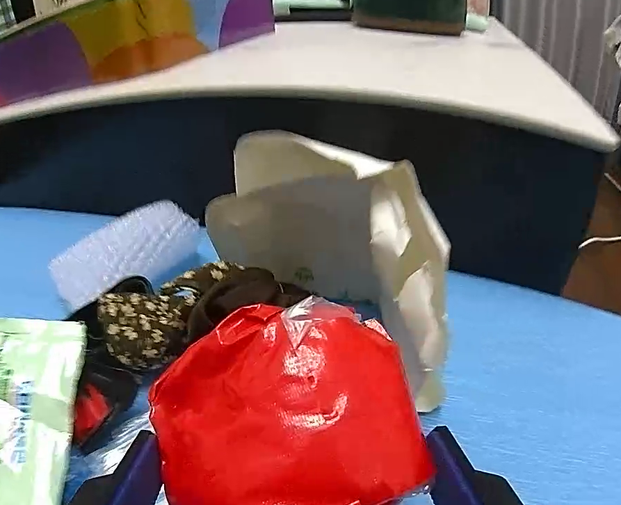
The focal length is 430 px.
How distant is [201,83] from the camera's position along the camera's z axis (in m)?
0.241

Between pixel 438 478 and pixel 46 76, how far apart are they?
398 mm

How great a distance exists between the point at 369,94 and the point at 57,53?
10.35 inches

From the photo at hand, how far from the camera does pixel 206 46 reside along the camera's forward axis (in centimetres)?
33.5

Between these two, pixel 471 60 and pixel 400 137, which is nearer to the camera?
pixel 400 137

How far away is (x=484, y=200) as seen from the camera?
0.212 m

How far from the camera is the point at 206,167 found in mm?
260

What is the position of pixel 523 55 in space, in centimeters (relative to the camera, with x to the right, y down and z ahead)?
(22.4, -22.0, 38.2)

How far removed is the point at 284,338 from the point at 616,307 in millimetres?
795

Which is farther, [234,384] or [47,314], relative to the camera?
[47,314]

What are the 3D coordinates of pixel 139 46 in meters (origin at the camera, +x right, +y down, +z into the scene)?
(-0.122, -0.159, 0.275)

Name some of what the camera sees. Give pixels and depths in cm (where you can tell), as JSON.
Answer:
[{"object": "foam net", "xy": [126, 250]}, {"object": "crumpled red plastic wad", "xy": [286, 430], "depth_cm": 9.1}, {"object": "white paper bag", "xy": [328, 222], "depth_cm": 17.4}]

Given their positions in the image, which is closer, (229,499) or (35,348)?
(229,499)

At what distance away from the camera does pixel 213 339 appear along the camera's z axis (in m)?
0.109

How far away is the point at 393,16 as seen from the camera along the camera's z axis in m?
0.437

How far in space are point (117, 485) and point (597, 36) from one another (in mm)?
2183

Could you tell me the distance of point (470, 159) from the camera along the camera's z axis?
8.00 inches

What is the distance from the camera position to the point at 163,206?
9.67 inches
